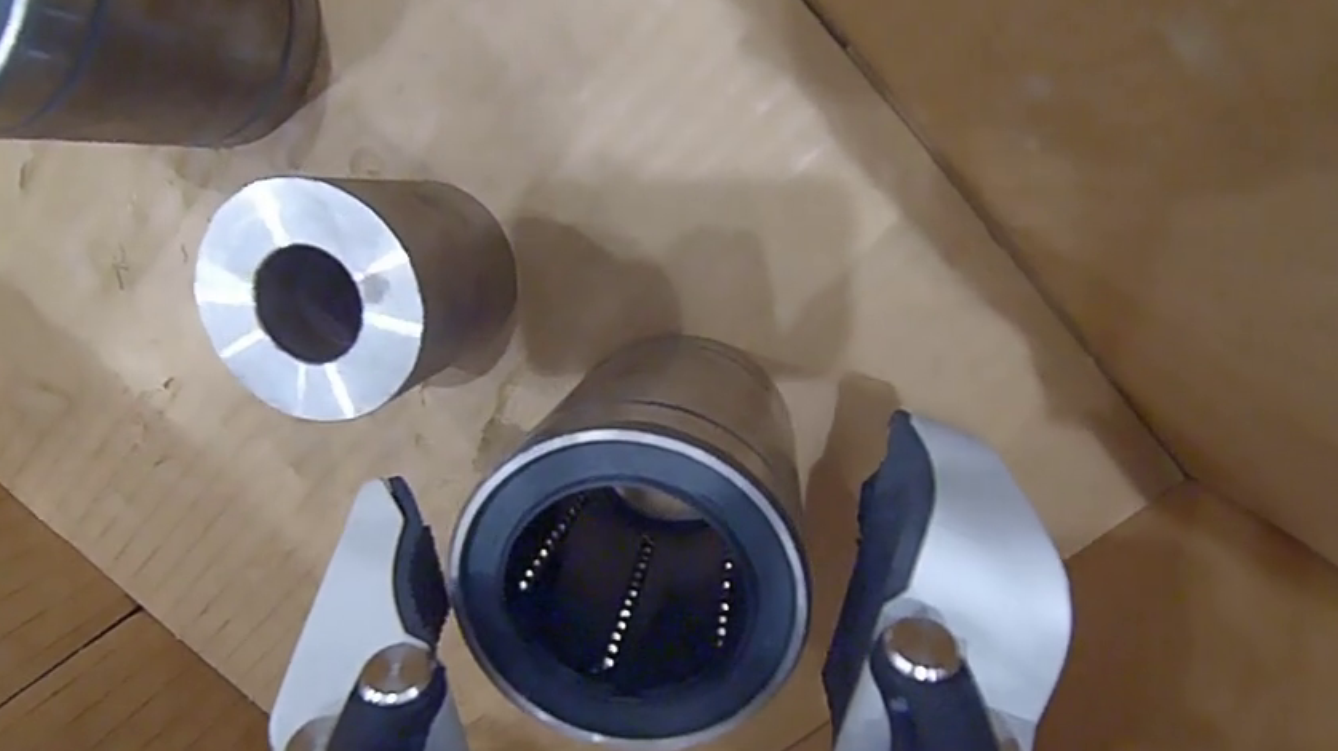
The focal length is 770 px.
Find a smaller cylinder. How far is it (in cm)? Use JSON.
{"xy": [336, 294], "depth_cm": 12.7}
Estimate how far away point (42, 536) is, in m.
0.193
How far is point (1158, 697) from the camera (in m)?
0.125
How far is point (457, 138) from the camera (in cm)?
15.2
